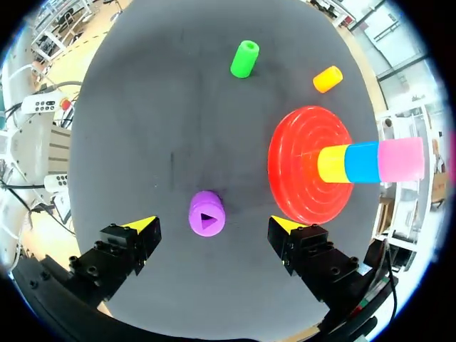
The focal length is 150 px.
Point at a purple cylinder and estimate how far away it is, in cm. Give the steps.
Pixel: (206, 213)
Opposite edges: (189, 214), (225, 214)
Size in pixels = 225 − 189 = 36 px
Actual size ≈ 2.9 cm
Distance = focal length × actual size ÷ size in pixels = 150 × 2.9 ÷ 36 = 12.1 cm
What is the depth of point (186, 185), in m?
0.169
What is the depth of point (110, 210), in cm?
16.0
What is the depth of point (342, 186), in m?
0.165
